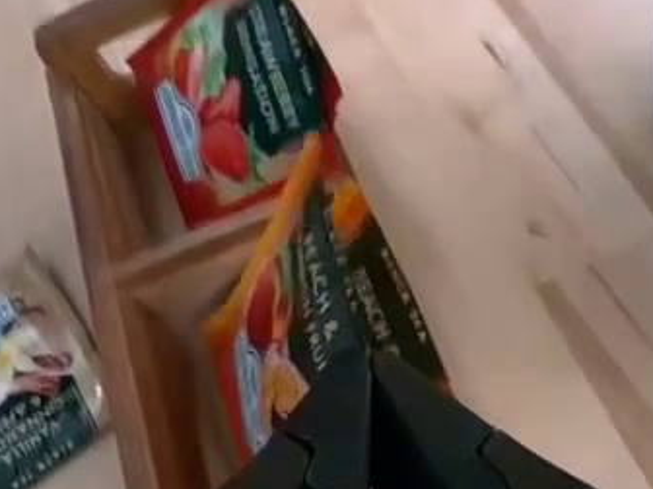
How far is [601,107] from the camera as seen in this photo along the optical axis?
0.213 meters

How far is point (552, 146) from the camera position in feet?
0.691

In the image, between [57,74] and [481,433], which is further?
[57,74]

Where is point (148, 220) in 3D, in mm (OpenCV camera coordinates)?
(-62, -8, 220)

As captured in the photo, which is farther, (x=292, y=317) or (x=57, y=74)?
(x=57, y=74)

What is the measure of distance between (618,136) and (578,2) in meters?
0.059

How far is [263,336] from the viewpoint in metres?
0.160

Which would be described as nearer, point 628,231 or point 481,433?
point 481,433

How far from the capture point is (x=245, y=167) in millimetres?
183

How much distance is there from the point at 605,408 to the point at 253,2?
14.6cm

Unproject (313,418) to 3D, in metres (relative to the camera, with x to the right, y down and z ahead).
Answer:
(-0.002, 0.021, 0.077)

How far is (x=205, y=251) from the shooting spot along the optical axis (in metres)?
0.167

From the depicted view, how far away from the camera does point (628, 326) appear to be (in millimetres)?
182

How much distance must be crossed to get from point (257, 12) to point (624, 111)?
0.126m

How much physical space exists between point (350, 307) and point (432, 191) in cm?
8.1

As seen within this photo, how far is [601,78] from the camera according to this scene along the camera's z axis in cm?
21.8

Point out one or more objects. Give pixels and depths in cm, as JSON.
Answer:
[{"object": "red sachet", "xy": [236, 76], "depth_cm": 17.7}, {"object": "orange sachet", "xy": [313, 315], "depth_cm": 15.0}]

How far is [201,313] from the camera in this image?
0.583 feet
